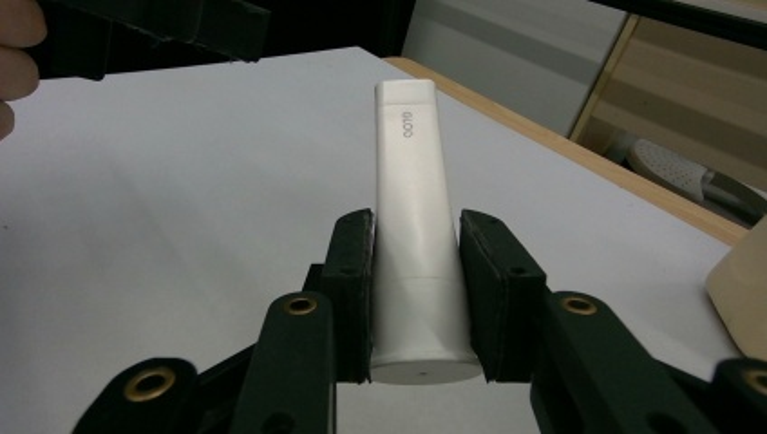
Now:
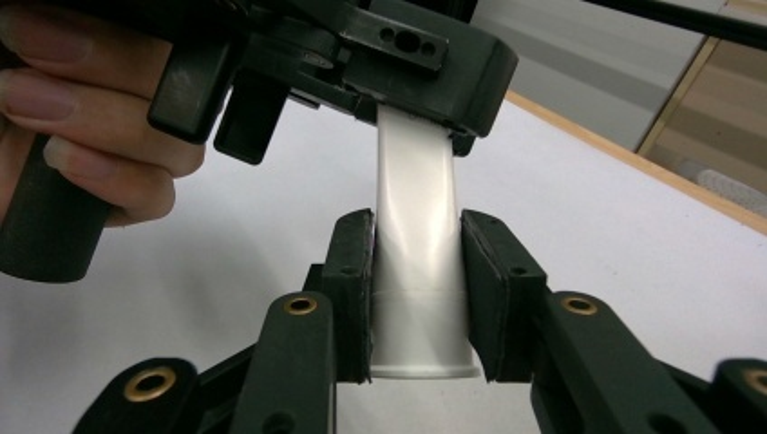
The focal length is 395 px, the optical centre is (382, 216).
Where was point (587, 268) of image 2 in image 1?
hidden
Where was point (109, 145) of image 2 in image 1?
out of view
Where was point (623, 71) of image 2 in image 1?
[558, 47]
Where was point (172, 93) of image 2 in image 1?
out of view
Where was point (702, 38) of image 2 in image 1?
[625, 15]
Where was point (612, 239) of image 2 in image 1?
[499, 209]
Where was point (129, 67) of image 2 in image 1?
out of view
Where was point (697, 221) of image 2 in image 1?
[582, 187]
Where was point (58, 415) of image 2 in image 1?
out of view
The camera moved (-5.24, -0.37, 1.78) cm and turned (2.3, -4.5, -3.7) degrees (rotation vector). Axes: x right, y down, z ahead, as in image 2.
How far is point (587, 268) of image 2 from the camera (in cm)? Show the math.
Match in image 1: hidden, so can't triangulate
Depth ≈ 25.9 cm
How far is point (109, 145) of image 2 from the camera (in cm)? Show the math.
Match in image 1: out of view, so can't triangulate
Depth ≈ 11.4 cm
